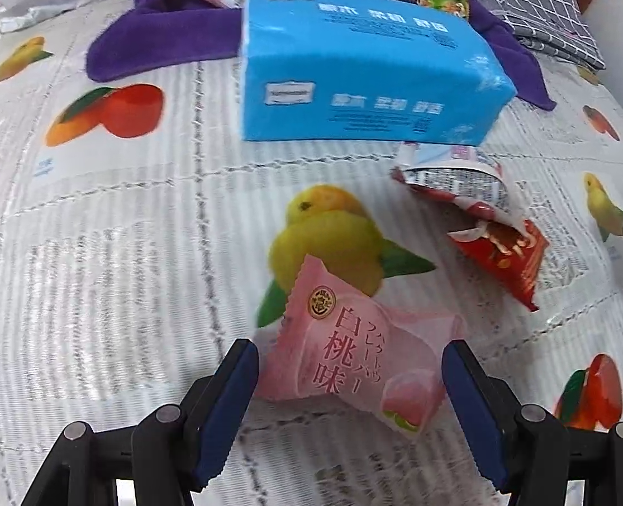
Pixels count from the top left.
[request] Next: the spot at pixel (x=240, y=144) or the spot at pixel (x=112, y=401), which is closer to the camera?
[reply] spot at pixel (x=112, y=401)
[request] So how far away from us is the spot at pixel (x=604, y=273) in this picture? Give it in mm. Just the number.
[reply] 176
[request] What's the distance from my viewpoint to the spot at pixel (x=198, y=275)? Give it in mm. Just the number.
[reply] 141
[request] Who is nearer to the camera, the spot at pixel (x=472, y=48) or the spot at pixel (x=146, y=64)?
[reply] spot at pixel (x=472, y=48)
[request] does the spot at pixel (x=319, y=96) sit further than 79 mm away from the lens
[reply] yes
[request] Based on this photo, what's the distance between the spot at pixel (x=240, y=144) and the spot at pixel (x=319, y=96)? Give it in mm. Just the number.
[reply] 49
